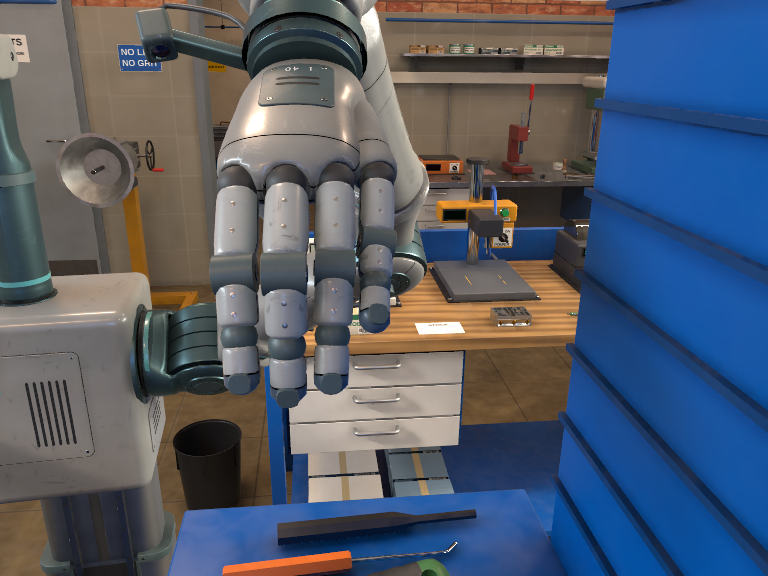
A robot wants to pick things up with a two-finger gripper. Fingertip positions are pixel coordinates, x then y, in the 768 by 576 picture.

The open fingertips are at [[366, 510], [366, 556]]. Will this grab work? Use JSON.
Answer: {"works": true}

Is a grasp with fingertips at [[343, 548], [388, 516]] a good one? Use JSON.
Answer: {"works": false, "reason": "slips"}

